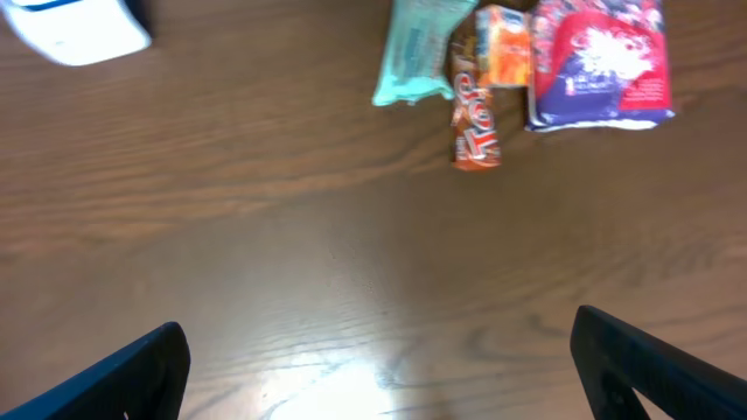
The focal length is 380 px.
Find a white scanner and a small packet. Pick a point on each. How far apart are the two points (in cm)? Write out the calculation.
White scanner: pixel (82, 33), depth ≈ 34.2 cm
Small packet: pixel (600, 86), depth ≈ 36.1 cm
Gap in the image plane ≈ 48.6 cm
Depth gap = 36.1 - 34.2 = 1.9 cm
Straight-line distance = √(gap in the image plane² + depth gap²) = √(48.6² + 1.9²) = 48.6 cm
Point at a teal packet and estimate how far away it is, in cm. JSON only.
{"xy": [426, 19], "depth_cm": 37.7}
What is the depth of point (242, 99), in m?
0.403
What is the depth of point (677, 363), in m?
0.066
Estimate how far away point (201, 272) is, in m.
0.399
